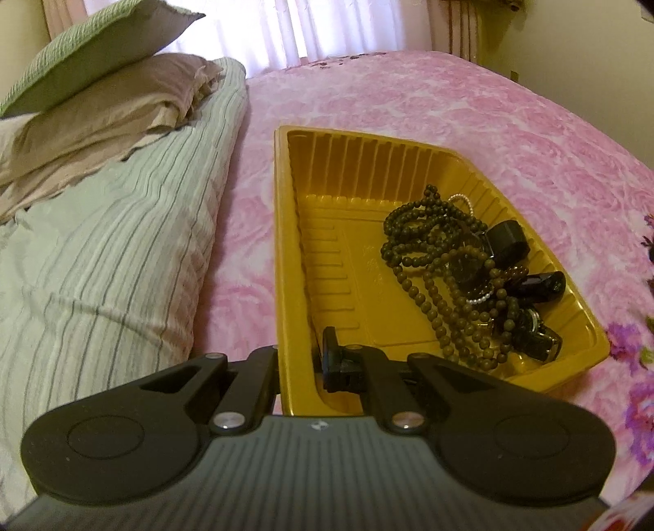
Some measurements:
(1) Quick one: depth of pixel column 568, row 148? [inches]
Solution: Roughly 14.7 in from the viewpoint.
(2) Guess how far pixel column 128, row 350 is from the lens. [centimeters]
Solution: Roughly 15.2 cm from the viewpoint.
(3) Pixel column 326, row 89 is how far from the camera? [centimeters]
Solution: 75.9 cm or so.
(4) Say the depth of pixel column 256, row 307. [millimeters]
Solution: Roughly 261 mm.
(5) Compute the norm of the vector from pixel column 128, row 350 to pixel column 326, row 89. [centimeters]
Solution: Just about 81.9 cm.
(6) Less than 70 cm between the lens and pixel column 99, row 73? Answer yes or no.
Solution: yes
